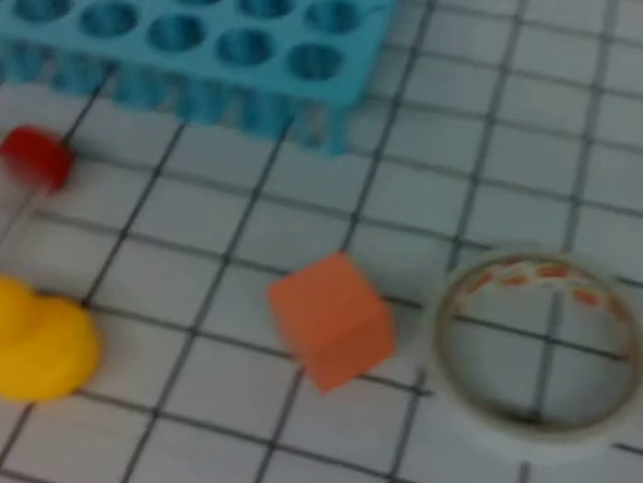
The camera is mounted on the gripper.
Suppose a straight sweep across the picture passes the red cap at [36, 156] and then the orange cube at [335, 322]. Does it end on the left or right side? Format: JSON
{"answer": "right"}
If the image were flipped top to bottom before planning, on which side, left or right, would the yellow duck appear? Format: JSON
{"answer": "left"}
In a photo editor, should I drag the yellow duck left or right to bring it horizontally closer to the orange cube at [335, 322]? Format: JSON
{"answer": "right"}
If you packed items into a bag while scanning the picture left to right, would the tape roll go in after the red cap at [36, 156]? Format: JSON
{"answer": "yes"}
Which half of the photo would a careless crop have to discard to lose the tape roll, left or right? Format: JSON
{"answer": "right"}
